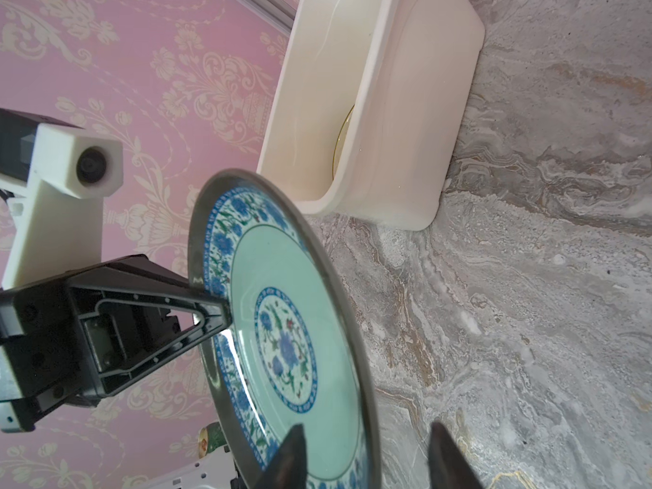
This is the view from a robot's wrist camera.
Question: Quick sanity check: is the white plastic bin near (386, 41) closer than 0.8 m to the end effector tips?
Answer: Yes

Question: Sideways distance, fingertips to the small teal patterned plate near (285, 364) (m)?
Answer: Left 0.040 m

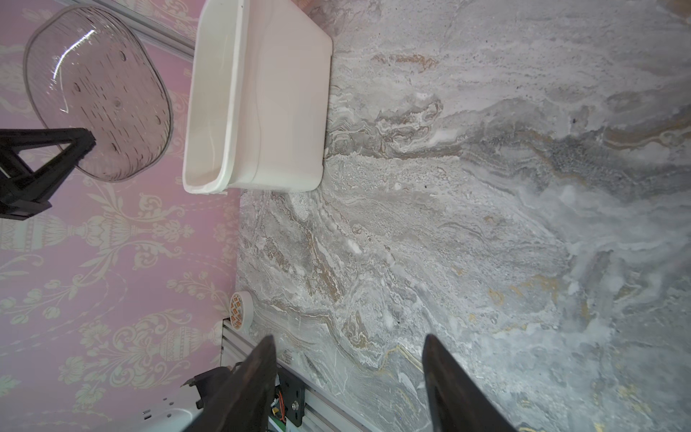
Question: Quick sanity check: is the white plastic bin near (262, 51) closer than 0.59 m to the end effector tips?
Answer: Yes

